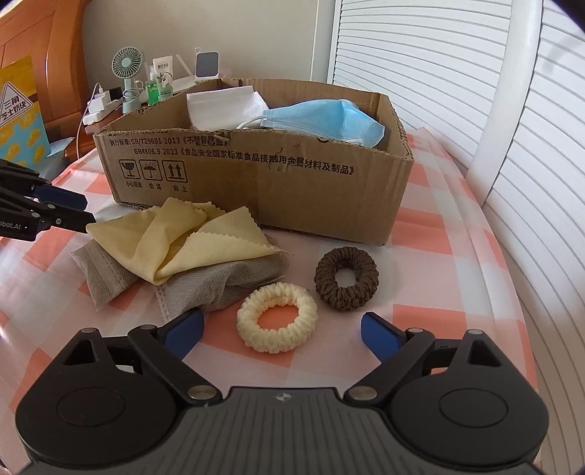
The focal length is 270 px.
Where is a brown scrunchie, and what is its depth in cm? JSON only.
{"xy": [344, 299], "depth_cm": 15.7}
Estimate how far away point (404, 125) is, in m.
0.514
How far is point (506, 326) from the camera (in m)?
0.147
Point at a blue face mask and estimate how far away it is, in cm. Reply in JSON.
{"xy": [336, 119], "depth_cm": 27.7}
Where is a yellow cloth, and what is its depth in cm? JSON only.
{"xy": [157, 243], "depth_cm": 15.9}
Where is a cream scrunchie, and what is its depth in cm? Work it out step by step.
Location: (285, 338)
Opposite edges: (237, 329), (316, 306)
Size in the image = √((316 − 237)² + (329 − 306)²) = 82 px
True size ≈ 4.7 cm
Distance from the camera = focal length × true size / size in the image = 270 × 4.7 / 82 = 15.5 cm
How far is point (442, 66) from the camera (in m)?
0.345
